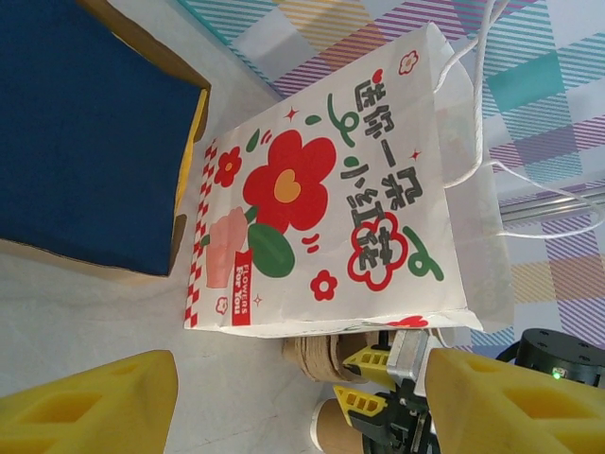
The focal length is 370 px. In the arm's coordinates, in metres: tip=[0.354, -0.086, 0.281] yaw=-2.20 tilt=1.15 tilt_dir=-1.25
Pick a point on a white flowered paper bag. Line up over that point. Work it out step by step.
White flowered paper bag: at (331, 231)
Where the gripper would land: left of the picture
Gap right in the picture: about 0.129 m
Gap up in the picture: about 0.094 m
Picture right, in the arm's axes = (cos(yaw), sin(yaw)) = (cos(-2.20), sin(-2.20)) = (-0.589, -0.808)
Picture up, in the arm's axes = (-sin(yaw), cos(yaw)) = (0.808, -0.589)
Move = gap right * picture right + gap up * picture up = 0.129 * (-0.589, -0.808) + 0.094 * (0.808, -0.589) = (0.000, -0.160) m
New position = tip + move = (0.354, -0.086) + (0.000, -0.160) = (0.354, -0.246) m
Length of the move = sqrt(0.000^2 + (-0.160)^2) = 0.160 m
Already lined up (within 0.02 m)? 0.160 >= 0.02, so no
